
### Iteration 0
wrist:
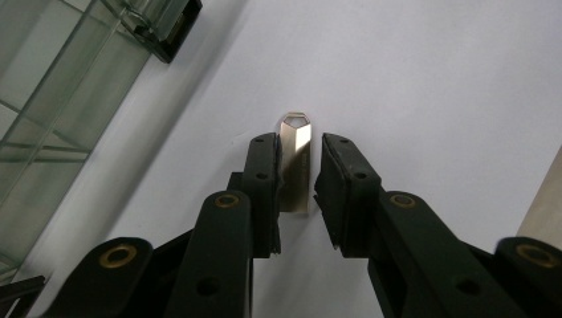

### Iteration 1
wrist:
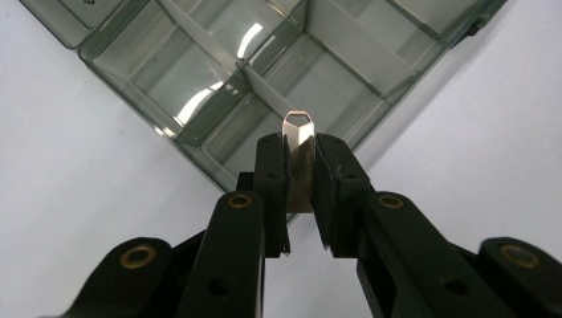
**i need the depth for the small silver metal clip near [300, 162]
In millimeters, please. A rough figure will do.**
100 mm

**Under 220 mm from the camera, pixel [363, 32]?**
yep

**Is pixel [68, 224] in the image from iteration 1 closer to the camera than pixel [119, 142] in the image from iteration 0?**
nope

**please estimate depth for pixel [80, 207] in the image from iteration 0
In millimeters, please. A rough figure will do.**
110 mm

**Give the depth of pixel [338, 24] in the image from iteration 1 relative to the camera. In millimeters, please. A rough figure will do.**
141 mm

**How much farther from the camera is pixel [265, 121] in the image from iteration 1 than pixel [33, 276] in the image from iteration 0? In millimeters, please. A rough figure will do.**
64 mm

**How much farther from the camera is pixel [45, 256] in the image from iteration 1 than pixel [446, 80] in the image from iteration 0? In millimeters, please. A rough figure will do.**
50 mm

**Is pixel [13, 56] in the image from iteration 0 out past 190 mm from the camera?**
nope

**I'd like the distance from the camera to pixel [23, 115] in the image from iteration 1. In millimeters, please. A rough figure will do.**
177 mm

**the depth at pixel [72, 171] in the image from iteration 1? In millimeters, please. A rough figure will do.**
174 mm

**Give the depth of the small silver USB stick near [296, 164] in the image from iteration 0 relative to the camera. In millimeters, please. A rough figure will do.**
102 mm

